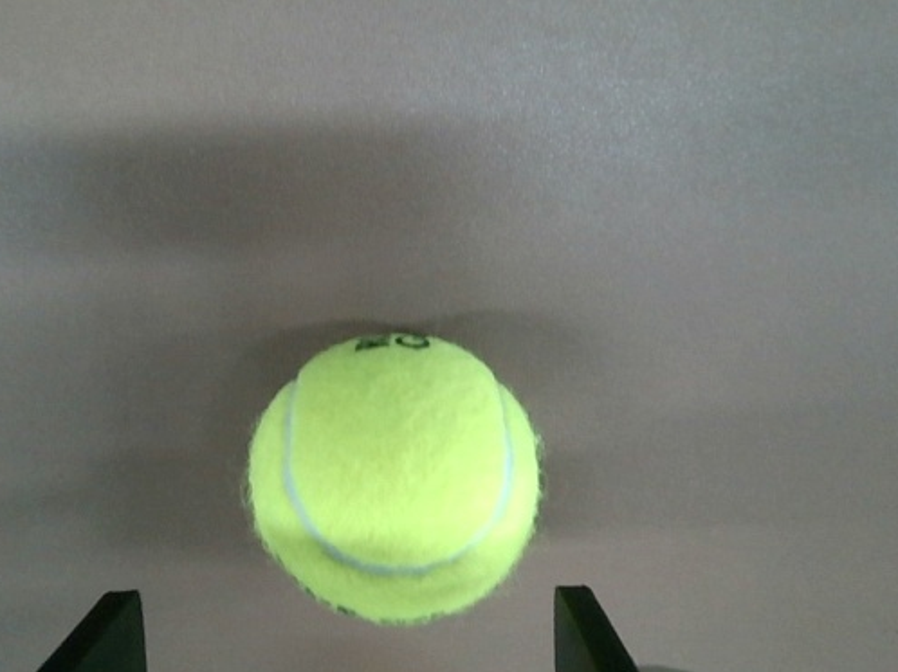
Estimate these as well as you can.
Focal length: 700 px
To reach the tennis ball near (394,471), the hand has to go right.
